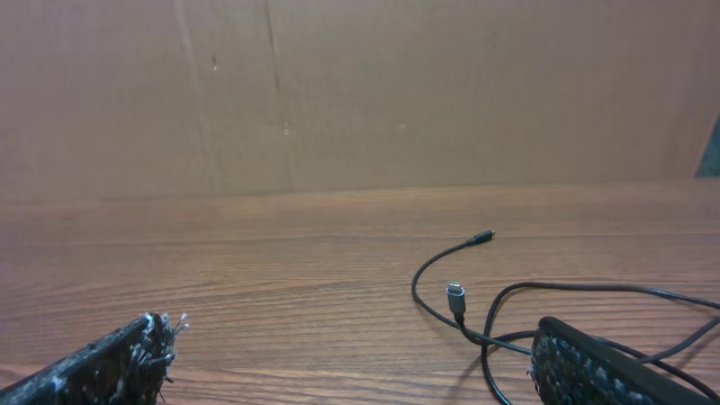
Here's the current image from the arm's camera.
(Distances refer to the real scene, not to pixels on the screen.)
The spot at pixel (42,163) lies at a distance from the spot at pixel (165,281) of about 46.8 centimetres.
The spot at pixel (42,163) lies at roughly 68.1 centimetres from the camera.
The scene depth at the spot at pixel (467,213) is 53.2 centimetres.
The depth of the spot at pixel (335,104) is 58.5 centimetres.
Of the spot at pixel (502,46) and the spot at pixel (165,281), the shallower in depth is the spot at pixel (165,281).
